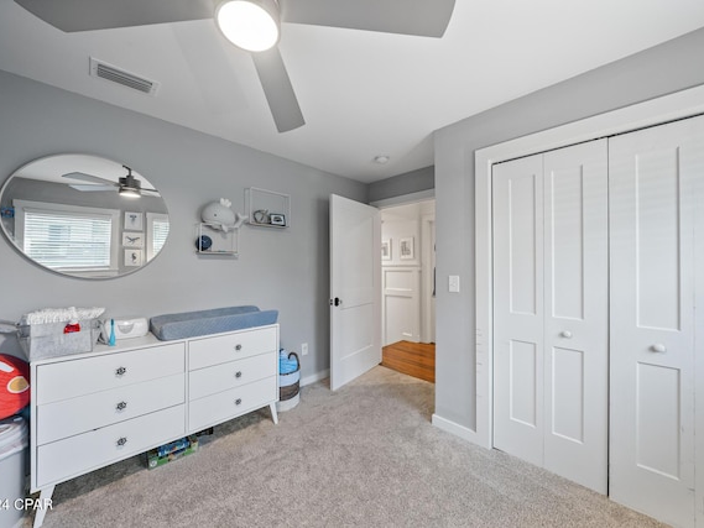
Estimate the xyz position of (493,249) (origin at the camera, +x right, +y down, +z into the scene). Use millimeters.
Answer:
(972, -102, 1902)

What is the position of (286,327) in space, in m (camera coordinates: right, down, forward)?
(-0.66, 0.64, 2.87)

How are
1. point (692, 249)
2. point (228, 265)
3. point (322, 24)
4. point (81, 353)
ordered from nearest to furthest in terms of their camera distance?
point (322, 24) < point (692, 249) < point (81, 353) < point (228, 265)

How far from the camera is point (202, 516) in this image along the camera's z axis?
144 cm

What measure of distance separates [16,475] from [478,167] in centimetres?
306

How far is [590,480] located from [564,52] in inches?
91.1

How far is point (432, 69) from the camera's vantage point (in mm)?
1555

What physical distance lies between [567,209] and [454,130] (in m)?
0.97

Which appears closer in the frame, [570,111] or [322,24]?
[322,24]

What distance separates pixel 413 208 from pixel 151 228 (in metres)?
3.46

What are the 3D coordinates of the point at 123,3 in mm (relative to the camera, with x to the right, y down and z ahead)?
(-781, -894, 987)

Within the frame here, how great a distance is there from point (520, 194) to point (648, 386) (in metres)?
1.22

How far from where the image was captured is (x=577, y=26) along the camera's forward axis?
4.12 ft

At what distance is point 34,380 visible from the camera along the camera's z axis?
1.40m

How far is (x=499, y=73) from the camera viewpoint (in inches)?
61.8

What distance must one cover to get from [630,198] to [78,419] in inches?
122

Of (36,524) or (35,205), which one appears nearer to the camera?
(36,524)

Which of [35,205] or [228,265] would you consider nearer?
[35,205]

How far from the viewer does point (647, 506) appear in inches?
54.0

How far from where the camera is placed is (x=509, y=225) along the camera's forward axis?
1.83 m

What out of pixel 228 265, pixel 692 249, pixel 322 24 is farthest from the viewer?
pixel 228 265

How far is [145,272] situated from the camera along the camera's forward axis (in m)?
2.05

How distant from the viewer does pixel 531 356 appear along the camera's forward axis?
5.75ft
